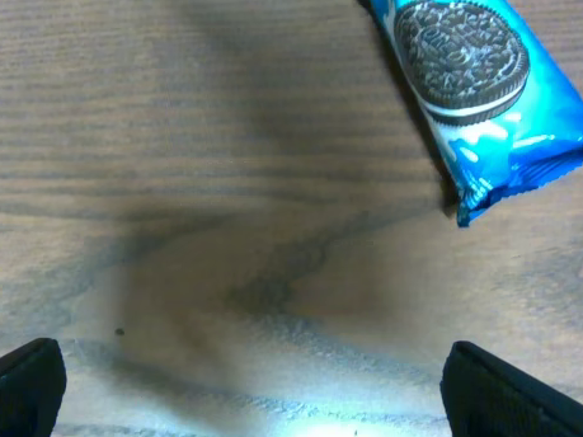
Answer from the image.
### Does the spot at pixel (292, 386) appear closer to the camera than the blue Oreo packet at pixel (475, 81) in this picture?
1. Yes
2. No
2

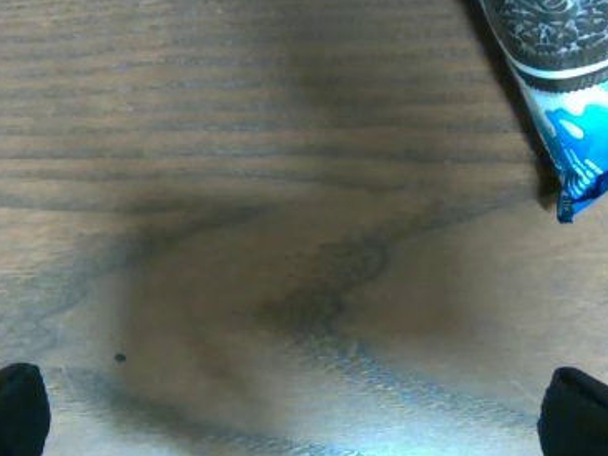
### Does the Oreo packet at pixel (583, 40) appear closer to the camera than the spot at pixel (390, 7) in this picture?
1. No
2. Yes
2

